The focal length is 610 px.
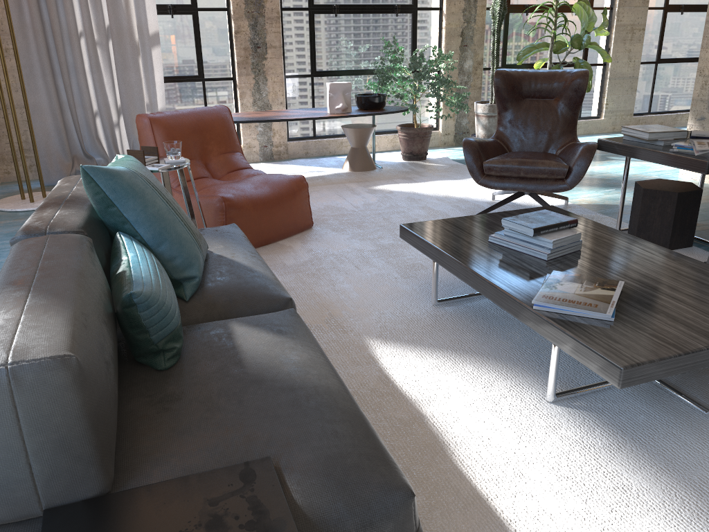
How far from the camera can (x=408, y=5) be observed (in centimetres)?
635

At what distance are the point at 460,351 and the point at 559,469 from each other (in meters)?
0.71

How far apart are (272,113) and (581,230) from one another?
3469 millimetres

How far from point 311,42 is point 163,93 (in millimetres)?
1570

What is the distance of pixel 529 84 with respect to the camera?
4.37m

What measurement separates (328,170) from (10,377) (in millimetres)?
4871

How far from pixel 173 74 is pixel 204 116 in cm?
213

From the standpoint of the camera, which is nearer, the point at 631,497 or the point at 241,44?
the point at 631,497

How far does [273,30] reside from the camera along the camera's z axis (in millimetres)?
5898

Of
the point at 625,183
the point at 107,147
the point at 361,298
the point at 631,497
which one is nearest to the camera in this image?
the point at 631,497

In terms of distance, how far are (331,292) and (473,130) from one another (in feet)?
15.0

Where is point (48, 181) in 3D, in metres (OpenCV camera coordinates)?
(-2.67, -0.74, 5.35)

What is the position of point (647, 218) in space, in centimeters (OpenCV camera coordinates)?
(168, -27, 352)

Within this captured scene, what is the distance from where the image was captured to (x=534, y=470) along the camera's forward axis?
177 centimetres

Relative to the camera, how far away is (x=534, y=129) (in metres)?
4.36

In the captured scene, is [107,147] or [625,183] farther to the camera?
[107,147]

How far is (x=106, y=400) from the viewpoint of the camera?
120 centimetres

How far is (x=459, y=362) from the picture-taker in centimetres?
234

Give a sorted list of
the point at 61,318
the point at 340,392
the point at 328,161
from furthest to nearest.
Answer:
1. the point at 328,161
2. the point at 340,392
3. the point at 61,318

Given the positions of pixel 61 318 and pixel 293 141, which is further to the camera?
pixel 293 141

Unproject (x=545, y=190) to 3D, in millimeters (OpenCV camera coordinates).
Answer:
(1183, -466, 3809)

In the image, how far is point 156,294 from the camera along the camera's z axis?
158 centimetres

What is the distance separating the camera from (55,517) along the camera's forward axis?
3.60 feet
